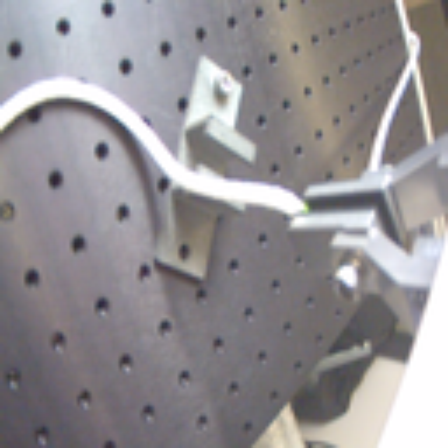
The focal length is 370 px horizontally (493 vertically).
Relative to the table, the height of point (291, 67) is 0.000 m.
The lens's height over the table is 0.168 m.
